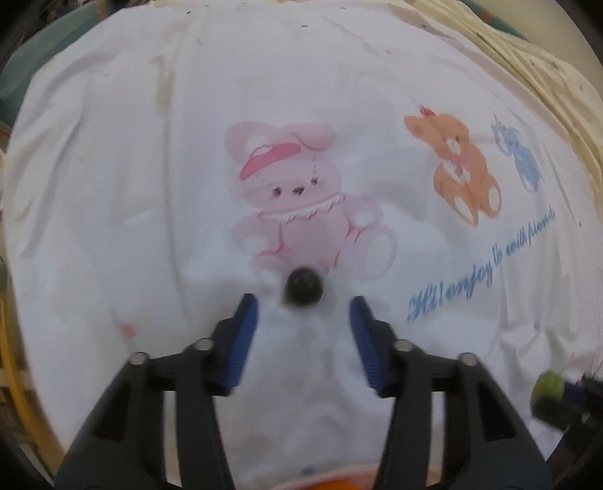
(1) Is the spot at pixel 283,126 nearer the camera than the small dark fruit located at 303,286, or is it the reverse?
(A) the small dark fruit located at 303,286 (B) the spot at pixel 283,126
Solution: A
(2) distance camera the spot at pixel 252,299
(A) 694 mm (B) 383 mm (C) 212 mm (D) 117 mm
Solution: D
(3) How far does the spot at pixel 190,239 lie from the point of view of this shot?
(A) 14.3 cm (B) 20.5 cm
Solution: A
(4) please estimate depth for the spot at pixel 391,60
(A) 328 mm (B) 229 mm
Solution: B
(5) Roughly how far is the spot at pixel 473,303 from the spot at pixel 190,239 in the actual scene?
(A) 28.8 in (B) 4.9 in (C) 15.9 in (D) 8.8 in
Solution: D
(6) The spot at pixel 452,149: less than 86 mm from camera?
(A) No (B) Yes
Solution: A
